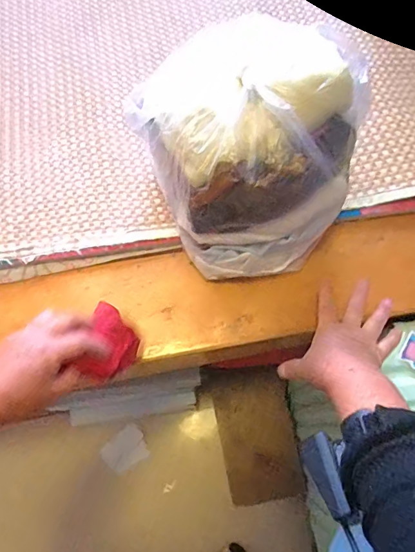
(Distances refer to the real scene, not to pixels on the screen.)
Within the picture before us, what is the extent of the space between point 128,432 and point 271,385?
38.9cm

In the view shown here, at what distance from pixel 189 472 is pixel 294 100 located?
0.947m

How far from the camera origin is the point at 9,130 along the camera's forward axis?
61.4cm

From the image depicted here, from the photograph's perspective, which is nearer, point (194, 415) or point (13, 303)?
point (13, 303)

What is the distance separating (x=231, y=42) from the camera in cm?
41.6

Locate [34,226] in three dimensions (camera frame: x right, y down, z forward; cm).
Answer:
(-22.7, -6.5, 54.3)

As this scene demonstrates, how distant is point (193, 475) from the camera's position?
3.441 ft

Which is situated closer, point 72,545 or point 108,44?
point 108,44

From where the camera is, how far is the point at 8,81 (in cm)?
65.3

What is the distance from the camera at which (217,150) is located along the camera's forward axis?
1.287ft

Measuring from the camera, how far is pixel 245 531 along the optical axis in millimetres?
976

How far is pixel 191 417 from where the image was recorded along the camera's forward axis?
1.075m

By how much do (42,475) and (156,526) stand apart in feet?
1.045

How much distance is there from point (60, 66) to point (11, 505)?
3.347ft

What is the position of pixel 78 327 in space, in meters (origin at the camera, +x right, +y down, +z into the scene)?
(-0.136, 0.054, 0.437)

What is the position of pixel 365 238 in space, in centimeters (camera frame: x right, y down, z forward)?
(20.9, -5.0, 54.6)

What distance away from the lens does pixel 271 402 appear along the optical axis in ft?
3.341

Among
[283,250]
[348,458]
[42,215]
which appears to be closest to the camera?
[348,458]

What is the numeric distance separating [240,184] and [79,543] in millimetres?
1065

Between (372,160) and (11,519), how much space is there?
115.3 cm

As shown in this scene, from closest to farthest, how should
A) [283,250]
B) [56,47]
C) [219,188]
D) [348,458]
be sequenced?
[348,458], [219,188], [283,250], [56,47]

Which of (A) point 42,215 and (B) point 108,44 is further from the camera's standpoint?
(B) point 108,44

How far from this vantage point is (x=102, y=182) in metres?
0.568
